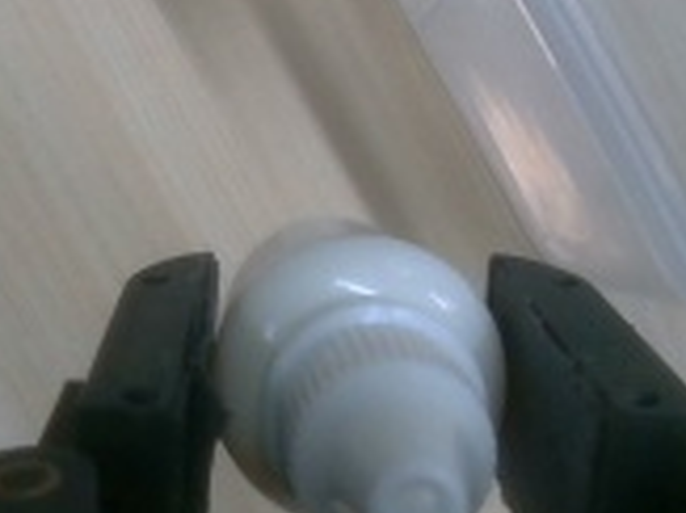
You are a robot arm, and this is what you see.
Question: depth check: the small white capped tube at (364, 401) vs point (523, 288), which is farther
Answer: point (523, 288)

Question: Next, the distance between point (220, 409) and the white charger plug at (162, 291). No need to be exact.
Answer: no white charger plug in this image

